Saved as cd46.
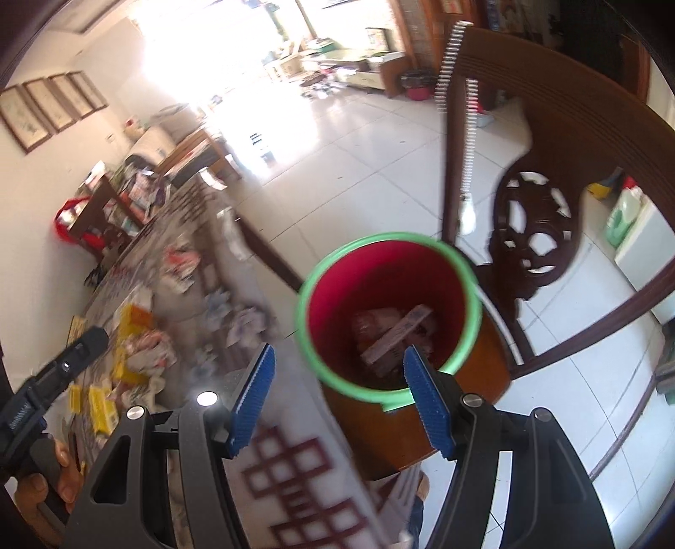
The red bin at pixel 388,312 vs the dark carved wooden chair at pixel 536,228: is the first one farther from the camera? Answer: yes
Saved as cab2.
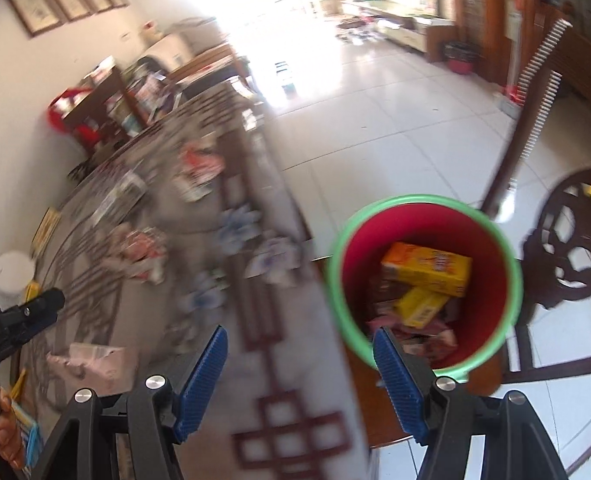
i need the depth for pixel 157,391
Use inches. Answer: 2.6 in
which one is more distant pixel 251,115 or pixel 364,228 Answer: pixel 251,115
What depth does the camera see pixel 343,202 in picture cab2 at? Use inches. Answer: 47.7 in
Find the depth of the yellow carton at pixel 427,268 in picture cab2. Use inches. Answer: 14.1 in
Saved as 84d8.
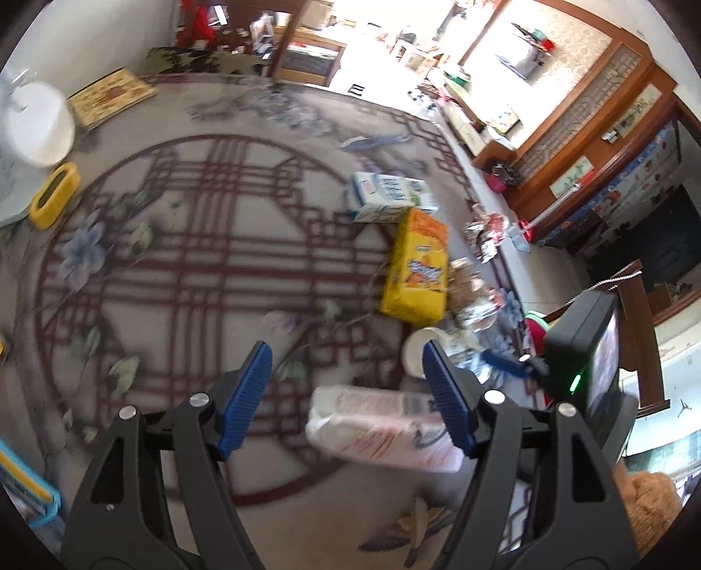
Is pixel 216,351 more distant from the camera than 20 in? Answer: no
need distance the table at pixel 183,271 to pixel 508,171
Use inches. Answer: 106.3 in
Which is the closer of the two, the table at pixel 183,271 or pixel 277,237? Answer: the table at pixel 183,271
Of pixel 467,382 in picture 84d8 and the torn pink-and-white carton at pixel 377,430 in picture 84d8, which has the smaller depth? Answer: pixel 467,382 in picture 84d8
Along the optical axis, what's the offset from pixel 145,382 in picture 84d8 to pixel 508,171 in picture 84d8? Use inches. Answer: 76.1 in
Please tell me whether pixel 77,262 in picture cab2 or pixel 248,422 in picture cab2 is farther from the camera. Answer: pixel 77,262 in picture cab2
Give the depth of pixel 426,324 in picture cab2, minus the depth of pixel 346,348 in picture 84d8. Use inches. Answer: 3.9 in
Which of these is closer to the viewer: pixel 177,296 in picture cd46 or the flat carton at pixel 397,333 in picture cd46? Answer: pixel 177,296 in picture cd46
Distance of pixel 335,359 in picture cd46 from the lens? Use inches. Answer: 16.2 in
